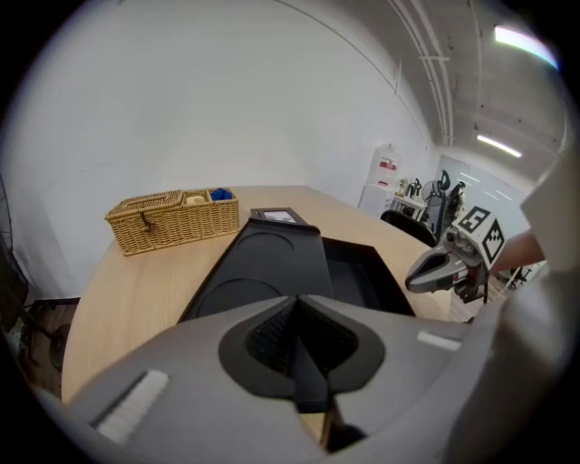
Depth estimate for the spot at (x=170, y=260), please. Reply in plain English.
In camera coordinates, the spot at (x=170, y=260) has a depth of 21.8 cm.
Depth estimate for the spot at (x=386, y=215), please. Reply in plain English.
In camera coordinates, the spot at (x=386, y=215) has a depth of 80.3 cm.
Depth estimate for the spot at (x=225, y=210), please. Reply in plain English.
In camera coordinates, the spot at (x=225, y=210) has a depth of 30.1 cm.
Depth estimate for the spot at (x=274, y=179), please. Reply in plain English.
In camera coordinates, the spot at (x=274, y=179) has a depth of 88.5 cm.
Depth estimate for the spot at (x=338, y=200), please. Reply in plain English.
In camera coordinates, the spot at (x=338, y=200) has a depth of 78.0 cm.
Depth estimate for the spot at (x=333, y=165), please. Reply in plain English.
In camera coordinates, the spot at (x=333, y=165) has a depth of 105.4 cm.
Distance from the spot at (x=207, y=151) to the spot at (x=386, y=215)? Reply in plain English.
Between the spot at (x=386, y=215) and the spot at (x=207, y=151), the distance is 114.6 cm.
